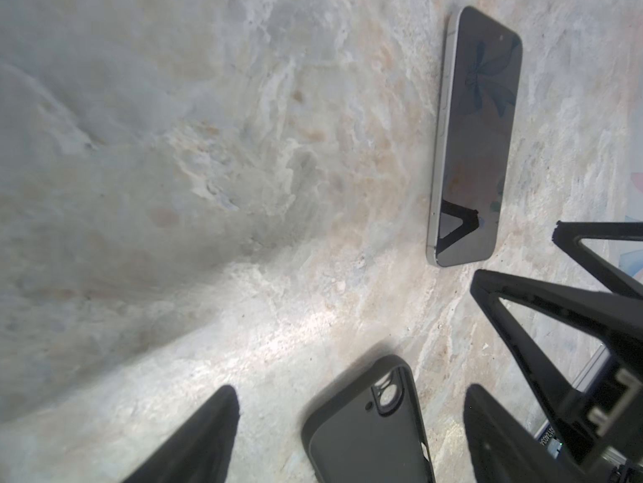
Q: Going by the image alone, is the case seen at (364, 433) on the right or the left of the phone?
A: Left.
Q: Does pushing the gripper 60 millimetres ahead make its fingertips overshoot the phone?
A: No.
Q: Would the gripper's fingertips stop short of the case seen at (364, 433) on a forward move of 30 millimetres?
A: Yes.
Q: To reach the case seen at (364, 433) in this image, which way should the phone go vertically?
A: Down.
